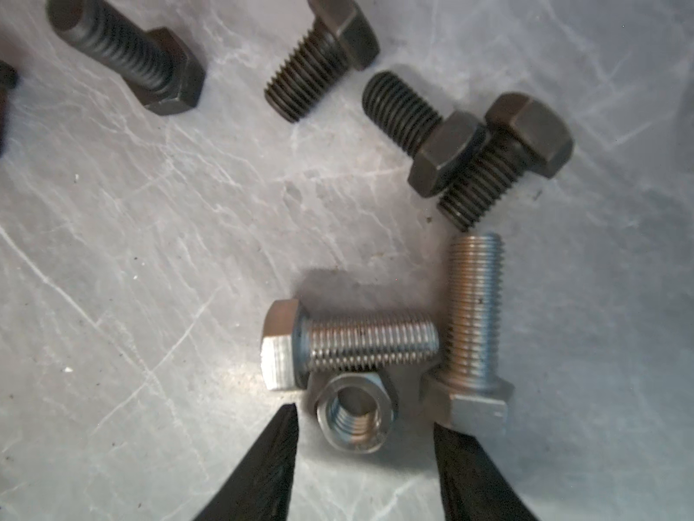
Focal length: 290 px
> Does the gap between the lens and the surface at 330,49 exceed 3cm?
Yes
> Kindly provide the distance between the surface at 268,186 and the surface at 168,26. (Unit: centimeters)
About 6.2cm.
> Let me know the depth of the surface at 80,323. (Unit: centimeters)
I'd estimate 12.0cm.
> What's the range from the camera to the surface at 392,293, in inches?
About 3.8in from the camera.
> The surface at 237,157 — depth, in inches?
Depth: 4.0in.
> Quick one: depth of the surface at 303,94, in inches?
3.4in, roughly.
